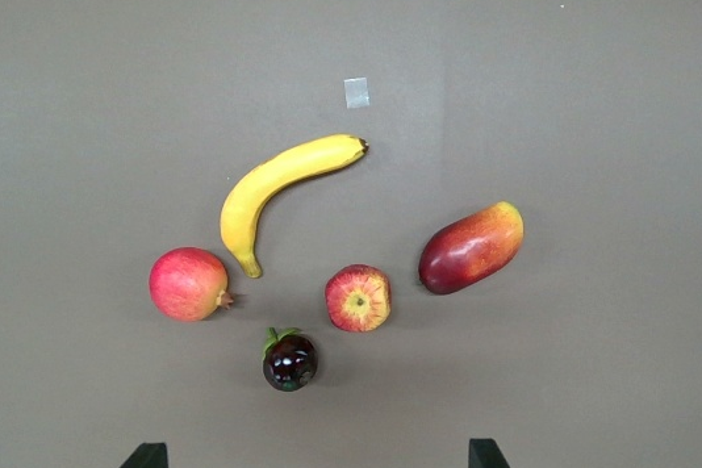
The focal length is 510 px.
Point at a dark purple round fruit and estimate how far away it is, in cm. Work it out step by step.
Position in the image: (289, 364)
Endpoints: (290, 329), (290, 391)
Span in pixels = 391 - 329 = 62 px
True span ≈ 6.6 cm
Depth = focal length * true span / span in pixels = 510 * 6.6 / 62 = 54.3 cm
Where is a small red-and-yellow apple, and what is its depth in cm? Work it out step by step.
Position in the image: (356, 292)
Endpoints: (357, 264), (357, 331)
Span in pixels = 331 - 264 = 67 px
True span ≈ 6.7 cm
Depth = focal length * true span / span in pixels = 510 * 6.7 / 67 = 51.0 cm
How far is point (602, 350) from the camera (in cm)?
56.7
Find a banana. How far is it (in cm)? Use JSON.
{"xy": [321, 155], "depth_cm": 51.9}
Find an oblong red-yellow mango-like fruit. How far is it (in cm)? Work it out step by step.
Position in the image: (479, 243)
Endpoints: (420, 275), (522, 223)
Span in pixels = sqrt((522 - 420)^2 + (275 - 223)^2) = 114 px
True span ≈ 11.5 cm
Depth = focal length * true span / span in pixels = 510 * 11.5 / 114 = 51.4 cm
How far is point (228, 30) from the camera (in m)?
0.53
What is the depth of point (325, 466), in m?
0.60
